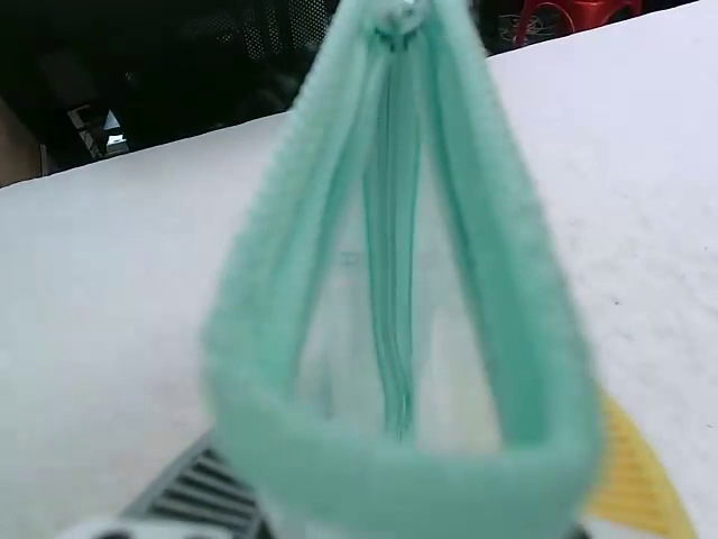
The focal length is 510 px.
1. What's the camera's distance to pixel (700, 138)? A rough figure will do.
roughly 402 mm
2. Estimate depth: pixel (206, 113). A rough figure will do.
roughly 638 mm
3. Work out how far pixel (283, 89) is from the camera's viewpoint. A rough figure will do.
roughly 621 mm
4. Hey, which is nearer the camera, pixel (614, 40) or pixel (561, 273)?
pixel (561, 273)
